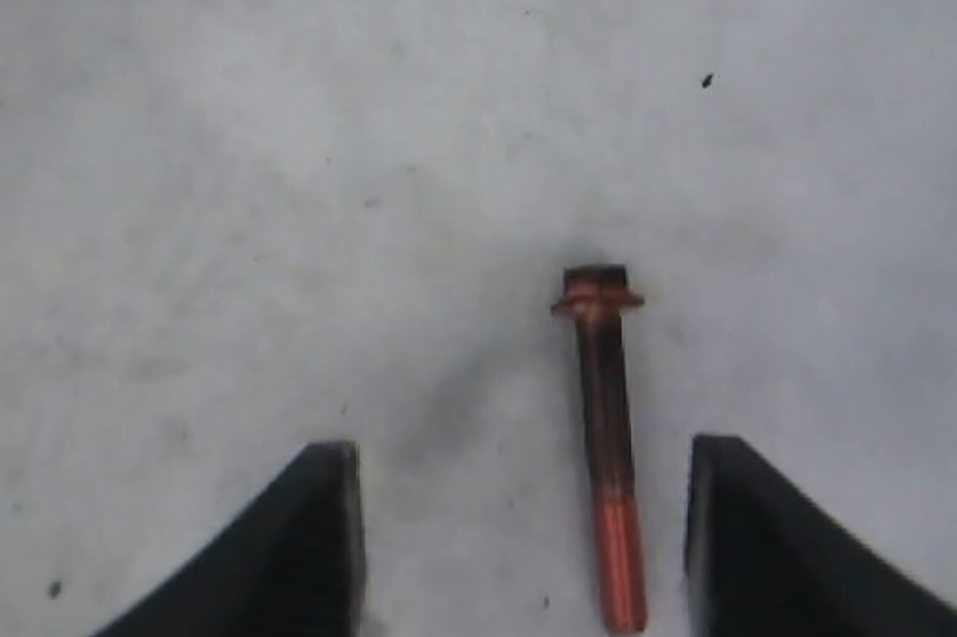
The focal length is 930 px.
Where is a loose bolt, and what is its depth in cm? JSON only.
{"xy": [603, 438], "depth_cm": 20.1}
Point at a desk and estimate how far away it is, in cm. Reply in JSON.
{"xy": [194, 117], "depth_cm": 20.4}
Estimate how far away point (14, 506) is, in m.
0.184
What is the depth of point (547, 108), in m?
0.220
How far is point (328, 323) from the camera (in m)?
0.202
